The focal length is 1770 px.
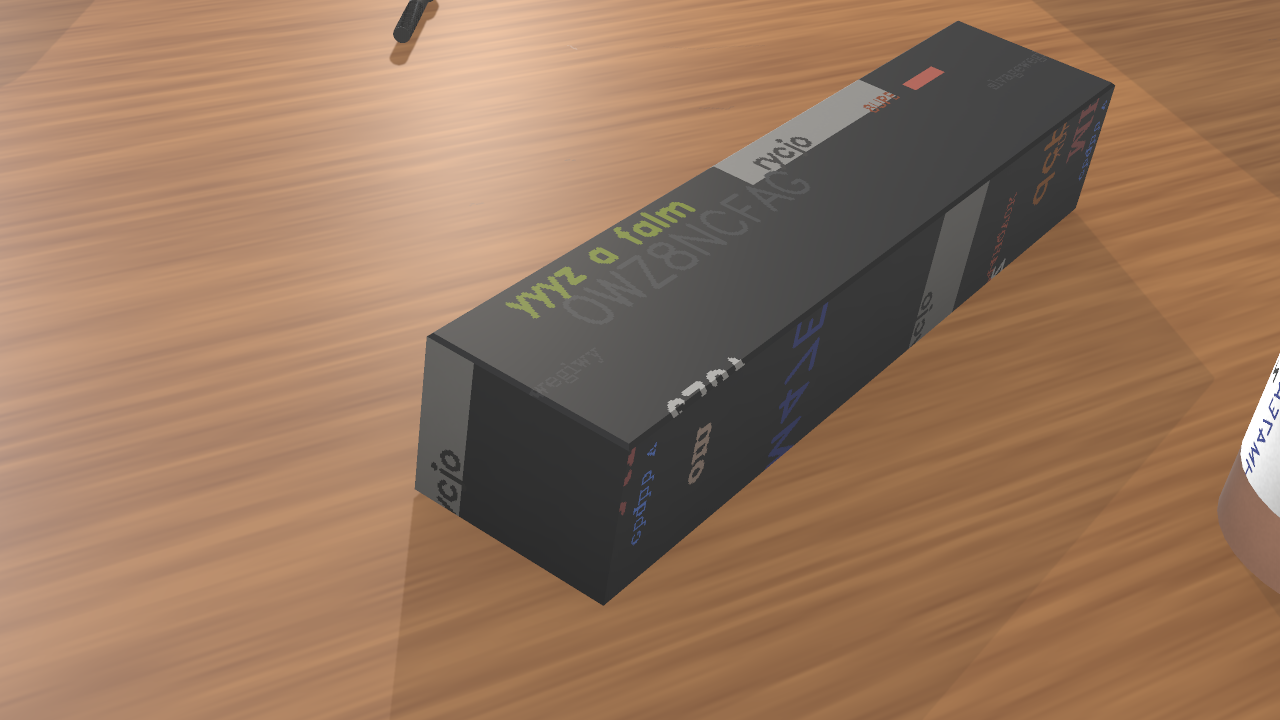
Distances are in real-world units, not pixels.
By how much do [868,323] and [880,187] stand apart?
33 millimetres

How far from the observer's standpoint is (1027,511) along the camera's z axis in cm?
35.8

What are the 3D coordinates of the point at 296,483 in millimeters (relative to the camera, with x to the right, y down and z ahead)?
(-65, 23, 335)

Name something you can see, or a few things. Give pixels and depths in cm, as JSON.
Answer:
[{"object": "box", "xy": [746, 305], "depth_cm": 33.7}]

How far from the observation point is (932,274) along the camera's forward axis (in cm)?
38.9

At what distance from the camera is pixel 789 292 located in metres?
0.343

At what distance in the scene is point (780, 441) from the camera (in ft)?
1.168

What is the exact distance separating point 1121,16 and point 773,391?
29.0cm

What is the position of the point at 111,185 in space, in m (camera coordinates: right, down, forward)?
(-0.122, -0.040, 0.410)

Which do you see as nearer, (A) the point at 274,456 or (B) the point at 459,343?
(B) the point at 459,343

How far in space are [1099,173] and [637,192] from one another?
13.2cm

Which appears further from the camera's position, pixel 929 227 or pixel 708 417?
pixel 929 227

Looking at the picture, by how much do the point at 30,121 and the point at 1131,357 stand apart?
0.877ft

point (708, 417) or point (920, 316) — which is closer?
point (708, 417)

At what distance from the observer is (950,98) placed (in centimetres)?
42.1

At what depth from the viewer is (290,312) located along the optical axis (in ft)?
1.244

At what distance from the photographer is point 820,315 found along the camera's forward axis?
34.3 centimetres

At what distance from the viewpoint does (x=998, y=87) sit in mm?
430
